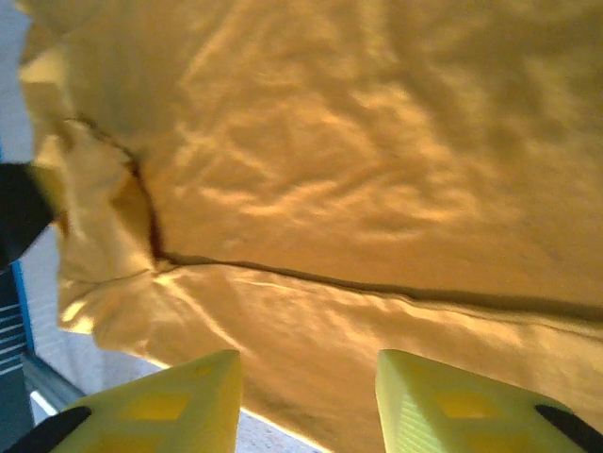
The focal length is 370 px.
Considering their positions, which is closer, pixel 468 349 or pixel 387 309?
pixel 468 349

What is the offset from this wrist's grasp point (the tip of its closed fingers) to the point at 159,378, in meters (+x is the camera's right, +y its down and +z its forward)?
(-0.030, -0.005, -0.019)

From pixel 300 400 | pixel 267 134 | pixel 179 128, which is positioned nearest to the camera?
pixel 267 134

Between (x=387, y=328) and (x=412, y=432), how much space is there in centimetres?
13.3

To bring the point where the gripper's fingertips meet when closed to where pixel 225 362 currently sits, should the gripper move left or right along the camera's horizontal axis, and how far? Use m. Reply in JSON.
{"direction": "left", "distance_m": 0.018}

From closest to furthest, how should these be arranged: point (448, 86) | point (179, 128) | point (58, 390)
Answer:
point (448, 86), point (179, 128), point (58, 390)

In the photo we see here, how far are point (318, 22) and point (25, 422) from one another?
84.9cm

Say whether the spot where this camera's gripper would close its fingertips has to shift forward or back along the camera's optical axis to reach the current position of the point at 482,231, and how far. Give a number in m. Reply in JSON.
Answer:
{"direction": "forward", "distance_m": 0.066}

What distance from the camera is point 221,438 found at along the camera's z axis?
2.94 inches

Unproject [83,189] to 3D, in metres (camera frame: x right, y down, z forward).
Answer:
(-0.212, -0.040, 0.354)

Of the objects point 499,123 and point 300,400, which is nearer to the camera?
point 499,123

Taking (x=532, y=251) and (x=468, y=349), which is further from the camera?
(x=468, y=349)

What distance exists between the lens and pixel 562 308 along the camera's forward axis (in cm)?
14.6

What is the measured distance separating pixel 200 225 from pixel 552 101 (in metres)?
0.223

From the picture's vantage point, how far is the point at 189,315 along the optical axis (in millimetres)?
305

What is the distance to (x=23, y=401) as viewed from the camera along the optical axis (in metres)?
0.664

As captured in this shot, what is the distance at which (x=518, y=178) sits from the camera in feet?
0.484

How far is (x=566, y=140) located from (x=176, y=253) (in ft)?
0.861

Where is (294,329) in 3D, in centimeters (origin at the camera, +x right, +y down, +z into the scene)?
(-0.5, 6.3, 23.5)

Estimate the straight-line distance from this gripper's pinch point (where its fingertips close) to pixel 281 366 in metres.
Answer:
0.166

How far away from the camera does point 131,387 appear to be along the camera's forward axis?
7.1cm

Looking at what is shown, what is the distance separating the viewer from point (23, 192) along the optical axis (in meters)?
0.214

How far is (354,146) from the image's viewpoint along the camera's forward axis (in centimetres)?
18.8

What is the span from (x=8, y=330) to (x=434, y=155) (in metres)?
0.756

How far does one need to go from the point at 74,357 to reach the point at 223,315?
344mm

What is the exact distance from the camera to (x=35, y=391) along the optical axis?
0.623 m

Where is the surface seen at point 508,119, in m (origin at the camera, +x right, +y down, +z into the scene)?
(0.082, -0.044, 0.146)
